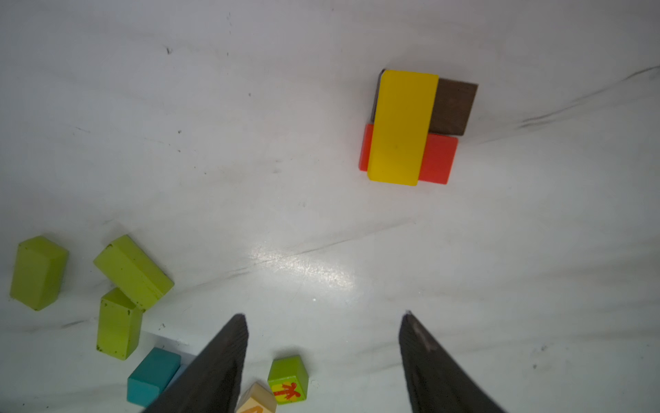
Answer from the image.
Which way, right or left in the image, would the red block near (441, 145) be shoved if the lime-green block near (122, 261) were pushed straight into it?
1: left
2: right
2

To line the red block near (441, 145) up vertically with the teal cube near (150, 379) in the picture, must the red block near (441, 145) slide to the left?
1: yes
2: no
1

Imagine a barrier running down the right edge of the frame. Which would be nearer to it sideways, the lime-green block near (122, 261) or the yellow block near (406, 92)?
1: the lime-green block
2: the yellow block
2

To push the teal cube near (150, 379) off the nearer of the photo's left and right edges, which side of it do I poke, left or right?
1: right
2: left
1

Pulled directly away from the camera, would the lime-green block near (122, 261) lead the way ahead of the yellow block near (406, 92)?
1: no
2: yes
2

